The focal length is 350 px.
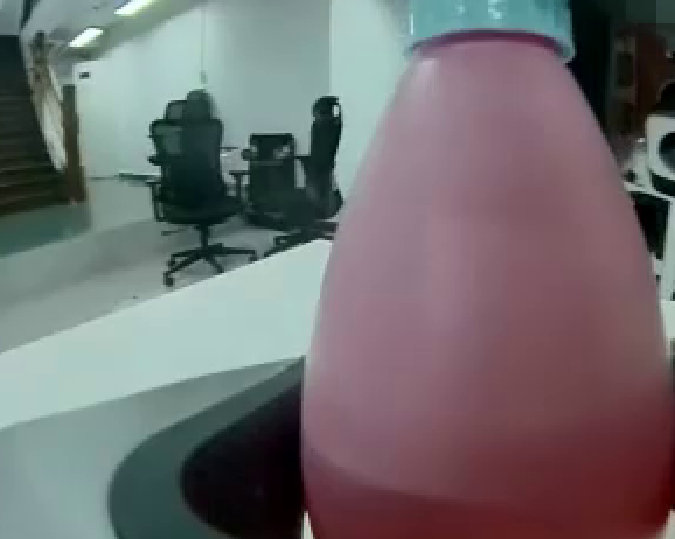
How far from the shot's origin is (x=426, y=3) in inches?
2.18

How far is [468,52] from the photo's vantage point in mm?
52

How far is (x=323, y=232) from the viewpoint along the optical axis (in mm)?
2693

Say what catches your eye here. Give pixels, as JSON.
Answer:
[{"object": "pink spray bottle", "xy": [491, 404]}]

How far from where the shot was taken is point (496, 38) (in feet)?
0.163

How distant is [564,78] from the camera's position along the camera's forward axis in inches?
1.90

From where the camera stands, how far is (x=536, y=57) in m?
0.048
